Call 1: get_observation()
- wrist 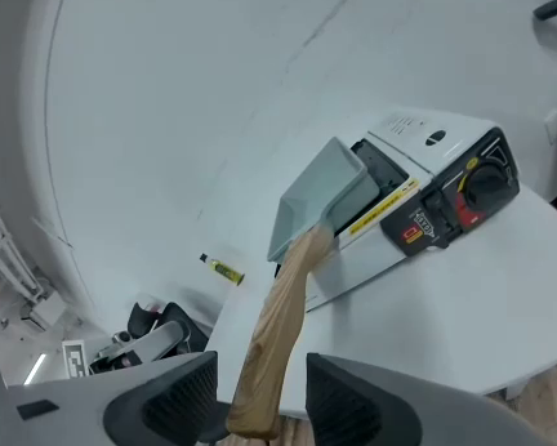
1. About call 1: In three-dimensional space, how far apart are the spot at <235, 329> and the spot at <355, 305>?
The direct distance between the spot at <235, 329> and the spot at <355, 305> works out to 41.2 centimeters.
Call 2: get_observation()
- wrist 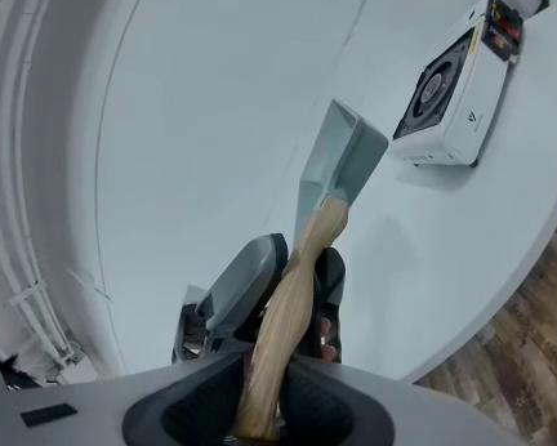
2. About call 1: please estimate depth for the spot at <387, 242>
Seen from the camera, the spot at <387, 242> lies at a depth of 18.9 centimeters.
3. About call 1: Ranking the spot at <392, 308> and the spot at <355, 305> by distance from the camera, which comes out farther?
Out of the spot at <392, 308> and the spot at <355, 305>, the one further from the camera is the spot at <355, 305>.
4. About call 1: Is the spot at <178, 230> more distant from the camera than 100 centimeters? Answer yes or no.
No
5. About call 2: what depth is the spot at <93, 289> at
The distance from the camera to the spot at <93, 289> is 121.9 centimeters.
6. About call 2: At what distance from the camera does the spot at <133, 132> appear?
In camera coordinates, the spot at <133, 132> has a depth of 80.9 centimeters.
